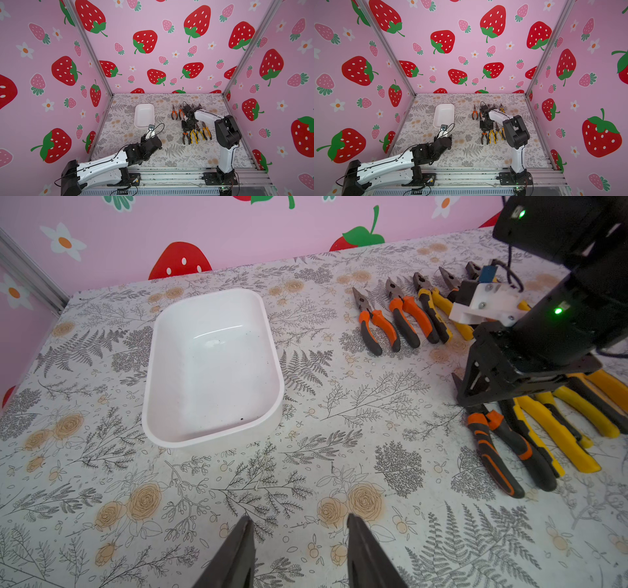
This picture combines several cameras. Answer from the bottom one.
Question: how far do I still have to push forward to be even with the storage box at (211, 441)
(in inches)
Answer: About 4.7 in along the axis.

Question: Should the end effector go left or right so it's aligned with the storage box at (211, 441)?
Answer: Left.

